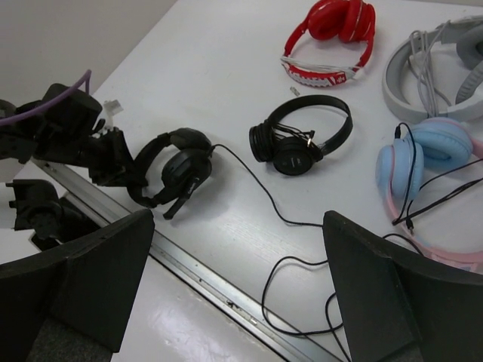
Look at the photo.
Operator: To carry the headphones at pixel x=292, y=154 over to the ear cup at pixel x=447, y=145, should the arm head toward the left side of the frame?
Robot: No.
Operator: Does the headphones sit sideways between the ear cup and the image's left edge?
Robot: Yes.
